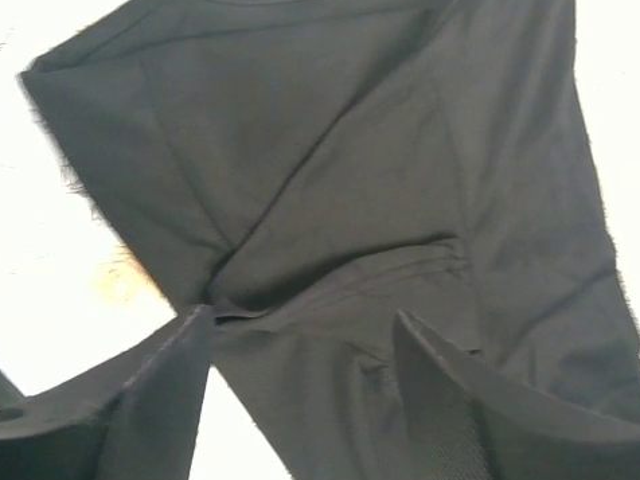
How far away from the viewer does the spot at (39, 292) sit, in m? about 0.202 metres
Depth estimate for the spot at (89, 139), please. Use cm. about 19.9 centimetres
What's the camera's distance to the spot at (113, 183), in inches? about 8.1 inches
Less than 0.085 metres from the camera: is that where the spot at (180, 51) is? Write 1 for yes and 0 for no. 0
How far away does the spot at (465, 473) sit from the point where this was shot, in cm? about 8.0 centimetres
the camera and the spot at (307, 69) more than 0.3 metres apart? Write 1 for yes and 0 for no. 0
